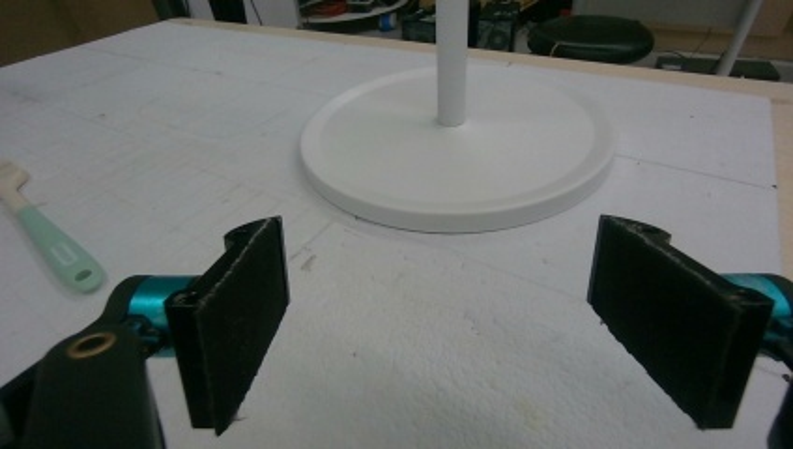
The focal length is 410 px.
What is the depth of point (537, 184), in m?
0.212
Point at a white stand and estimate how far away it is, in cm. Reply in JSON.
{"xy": [479, 169], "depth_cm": 22.8}
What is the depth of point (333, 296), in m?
0.180
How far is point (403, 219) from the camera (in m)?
0.208
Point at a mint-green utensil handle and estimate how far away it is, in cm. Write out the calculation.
Location: (73, 264)
Edges: (47, 260), (69, 238)
Span in the image = √((69 − 47)² + (260 − 238)²) = 31 px
True span ≈ 1.6 cm
Distance from the camera = focal length × true span / span in the image = 410 × 1.6 / 31 = 21.2 cm
